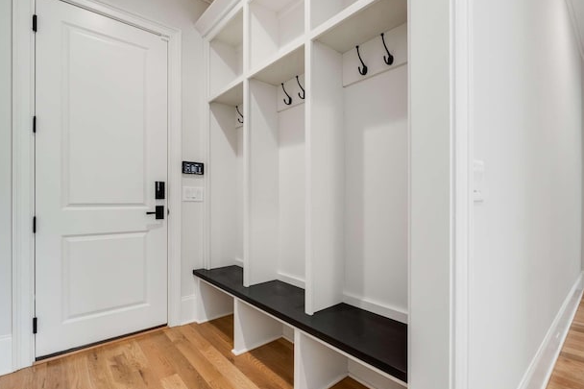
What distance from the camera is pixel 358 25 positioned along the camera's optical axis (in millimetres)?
1389

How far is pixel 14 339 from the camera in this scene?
1.77 meters

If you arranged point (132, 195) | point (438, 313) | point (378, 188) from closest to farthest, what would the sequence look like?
point (438, 313), point (378, 188), point (132, 195)

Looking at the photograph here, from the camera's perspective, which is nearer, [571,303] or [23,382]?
[23,382]

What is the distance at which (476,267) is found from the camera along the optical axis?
952 mm

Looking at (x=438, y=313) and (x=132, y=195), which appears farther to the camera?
(x=132, y=195)

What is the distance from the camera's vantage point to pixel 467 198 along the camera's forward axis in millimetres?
866

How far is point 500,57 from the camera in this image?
1.15 m

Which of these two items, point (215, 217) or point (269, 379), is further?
point (215, 217)

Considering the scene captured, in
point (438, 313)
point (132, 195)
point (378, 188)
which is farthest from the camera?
point (132, 195)

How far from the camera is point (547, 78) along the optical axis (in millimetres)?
1788

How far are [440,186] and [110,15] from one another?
8.29 feet

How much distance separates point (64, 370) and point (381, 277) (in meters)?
1.96

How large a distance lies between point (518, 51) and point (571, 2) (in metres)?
1.85

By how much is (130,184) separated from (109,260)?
22.2 inches

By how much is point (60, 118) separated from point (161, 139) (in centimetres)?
63

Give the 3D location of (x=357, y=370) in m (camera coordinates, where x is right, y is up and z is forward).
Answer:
(0.37, -1.00, 1.63)

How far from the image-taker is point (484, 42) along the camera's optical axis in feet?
3.34

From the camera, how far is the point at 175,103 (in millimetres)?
2395

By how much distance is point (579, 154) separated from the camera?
116 inches

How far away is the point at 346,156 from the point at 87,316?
2.07 metres

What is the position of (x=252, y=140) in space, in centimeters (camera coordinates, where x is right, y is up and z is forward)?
(-28, 37, 201)

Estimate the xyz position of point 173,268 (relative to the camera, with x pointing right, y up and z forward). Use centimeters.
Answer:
(-96, -60, 236)
